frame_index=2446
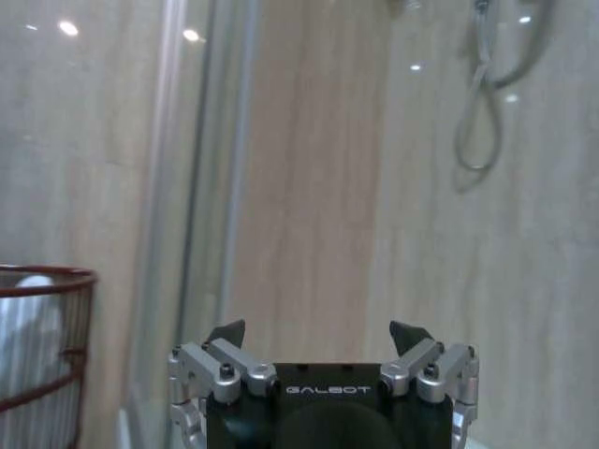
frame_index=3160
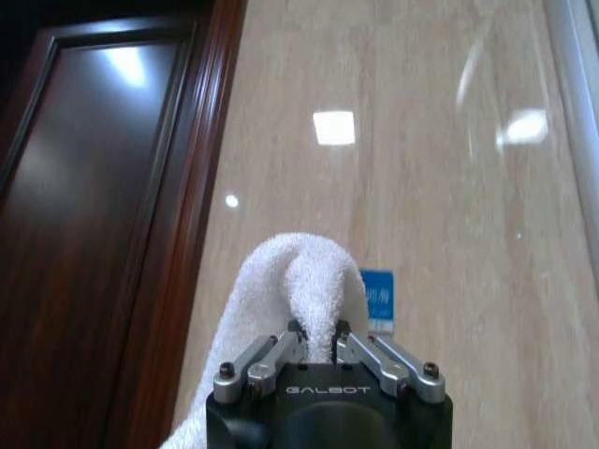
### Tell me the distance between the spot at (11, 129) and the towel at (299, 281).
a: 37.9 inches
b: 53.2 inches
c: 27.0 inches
a

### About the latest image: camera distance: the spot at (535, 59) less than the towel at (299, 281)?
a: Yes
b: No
b

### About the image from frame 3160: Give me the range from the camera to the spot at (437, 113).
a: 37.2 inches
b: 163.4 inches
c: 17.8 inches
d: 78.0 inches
c

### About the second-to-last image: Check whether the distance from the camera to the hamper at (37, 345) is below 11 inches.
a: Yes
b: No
b

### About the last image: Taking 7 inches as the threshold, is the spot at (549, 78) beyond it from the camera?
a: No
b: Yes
b

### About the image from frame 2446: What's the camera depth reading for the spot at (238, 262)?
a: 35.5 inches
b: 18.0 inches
a

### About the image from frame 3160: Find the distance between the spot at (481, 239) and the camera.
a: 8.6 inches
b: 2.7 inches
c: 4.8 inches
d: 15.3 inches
d

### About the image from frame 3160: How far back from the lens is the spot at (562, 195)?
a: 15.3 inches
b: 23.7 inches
a

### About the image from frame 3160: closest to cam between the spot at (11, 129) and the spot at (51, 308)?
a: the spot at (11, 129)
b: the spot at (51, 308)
b

